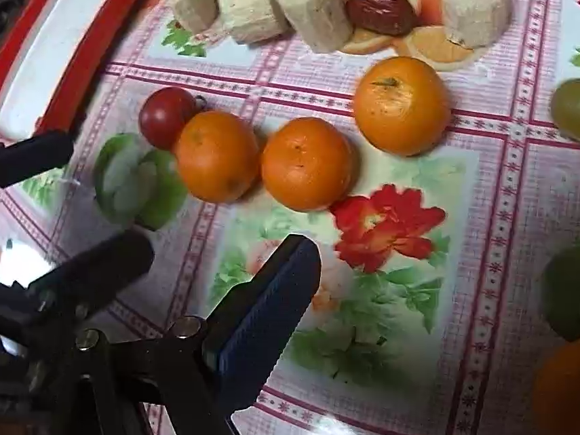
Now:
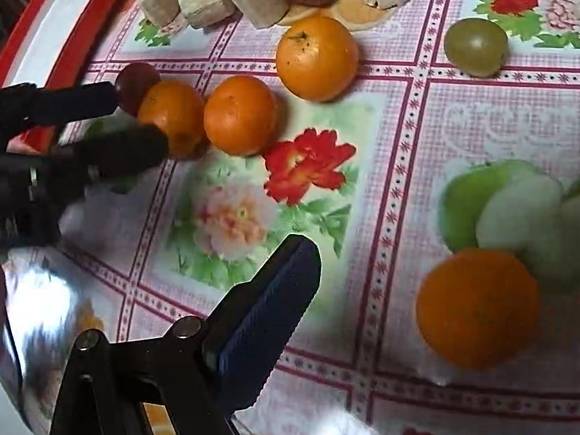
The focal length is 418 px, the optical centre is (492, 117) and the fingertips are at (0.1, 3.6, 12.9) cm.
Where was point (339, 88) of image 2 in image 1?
[428, 143]
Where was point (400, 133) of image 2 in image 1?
[498, 199]
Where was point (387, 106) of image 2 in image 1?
[480, 166]
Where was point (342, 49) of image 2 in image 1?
[437, 102]
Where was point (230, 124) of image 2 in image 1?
[299, 179]
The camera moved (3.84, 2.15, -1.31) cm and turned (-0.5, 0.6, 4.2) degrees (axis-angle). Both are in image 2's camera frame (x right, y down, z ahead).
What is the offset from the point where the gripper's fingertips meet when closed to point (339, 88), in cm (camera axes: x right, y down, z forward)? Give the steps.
Match in image 1: (428, 143)
Lens distortion: too large to triangulate
Depth ≈ 16.1 cm
Right of the camera ≈ -6.2 cm
Down from the camera ≈ -1.2 cm
From the fingertips = (right, down, depth) − fingertips = (-6.2, -1.2, 16.1) − (0.1, 3.6, 12.9) = (-6.3, -4.8, 3.2) cm
If I closed now, would that point be between the fingertips? no
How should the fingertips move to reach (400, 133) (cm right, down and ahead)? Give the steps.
Match in image 1: (498, 199)
Lens distortion: small
Without the rotation = (498, 199) rotated by (0.5, -0.6, -4.2) degrees = (499, 195)
Shift in x = 499 − 400 = 99 px
Pixels from centre = 499 − 492 = 7 px
Depth = (focal length × move right − pixels from centre × move ahead) / shift = (418 × 3.84 − 7 × (-1.31)) / 99 = (1605.12 − (-9.17)) / 99 = 1614.29 / 99 = 16.3 cm
Right of the camera = (x − centre x) × depth / focal length = (400 − 492) × 16.3 / 418 = -3.6 cm
Down from the camera = (y − centre y) × depth / focal length = (133 − 117) × 16.3 / 418 = 0.6 cm
From the fingertips = (right, down, depth) − fingertips = (-3.6, 0.6, 16.3) − (0.1, 3.6, 12.9) = (-3.7, -3.0, 3.4) cm
If I closed now, would that point be between the fingertips? no
